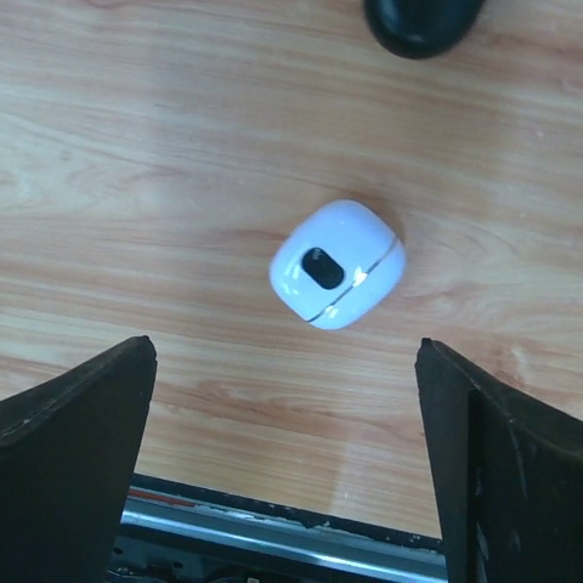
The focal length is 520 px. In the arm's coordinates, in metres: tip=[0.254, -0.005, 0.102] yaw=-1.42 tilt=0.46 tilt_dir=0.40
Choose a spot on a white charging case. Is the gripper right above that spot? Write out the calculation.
White charging case: pixel (338, 261)
Going straight down, the gripper lands at: (306, 264)
Offset right in the image ≈ 0.013 m
Offset up in the image ≈ 0.002 m
Image right, in the arm's axes = (cos(yaw), sin(yaw)) = (cos(-1.42), sin(-1.42)) = (0.150, -0.989)
Image up, in the arm's axes = (-sin(yaw), cos(yaw)) = (0.989, 0.150)
Move = offset right × image right + offset up × image up = 0.013 × (0.150, -0.989) + 0.002 × (0.989, 0.150) = (0.004, -0.013) m
Goal = tip + move = (0.254, -0.005) + (0.004, -0.013) = (0.258, -0.018) m
Distance to move = √(0.004² + (-0.013)²) = 0.014 m
Lined up (within 0.02 m)? 0.014 < 0.02, so yes
